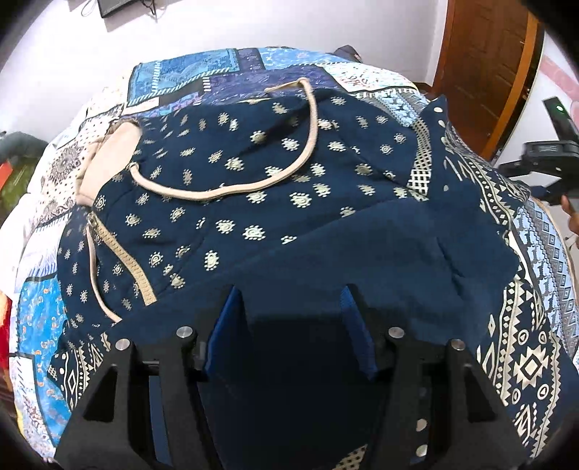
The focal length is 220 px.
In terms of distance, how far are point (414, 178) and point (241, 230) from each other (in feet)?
0.407

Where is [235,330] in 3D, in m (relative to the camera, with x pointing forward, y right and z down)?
(0.095, -0.025, 0.046)

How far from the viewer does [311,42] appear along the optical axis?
0.976 meters

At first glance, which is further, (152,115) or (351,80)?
(152,115)

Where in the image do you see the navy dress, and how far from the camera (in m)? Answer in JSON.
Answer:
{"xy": [274, 188], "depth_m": 0.139}

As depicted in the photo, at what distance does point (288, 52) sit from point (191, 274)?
19.91 inches

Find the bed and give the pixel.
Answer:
[43,202]

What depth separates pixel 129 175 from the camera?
141mm

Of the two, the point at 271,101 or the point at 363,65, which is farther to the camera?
the point at 363,65

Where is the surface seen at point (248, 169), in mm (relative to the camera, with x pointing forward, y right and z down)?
(142, -28, -42)

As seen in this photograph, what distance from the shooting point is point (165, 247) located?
0.132m

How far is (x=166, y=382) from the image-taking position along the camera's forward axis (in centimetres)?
4.7

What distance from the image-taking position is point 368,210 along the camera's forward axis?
4.89 inches

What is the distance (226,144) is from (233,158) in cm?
1.4

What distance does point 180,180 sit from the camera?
143mm

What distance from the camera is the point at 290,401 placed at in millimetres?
89

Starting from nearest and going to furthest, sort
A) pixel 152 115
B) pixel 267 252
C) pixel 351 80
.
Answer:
pixel 267 252 < pixel 351 80 < pixel 152 115

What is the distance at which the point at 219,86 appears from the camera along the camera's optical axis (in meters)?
0.340

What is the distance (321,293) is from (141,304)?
13.0 cm
